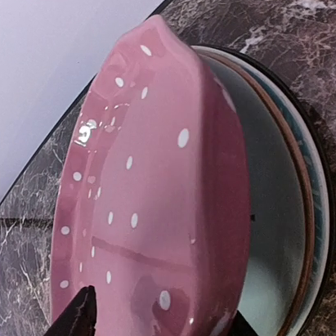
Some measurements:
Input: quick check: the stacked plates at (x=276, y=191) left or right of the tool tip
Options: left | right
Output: right
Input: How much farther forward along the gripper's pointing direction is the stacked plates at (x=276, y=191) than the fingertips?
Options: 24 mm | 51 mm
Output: 24 mm
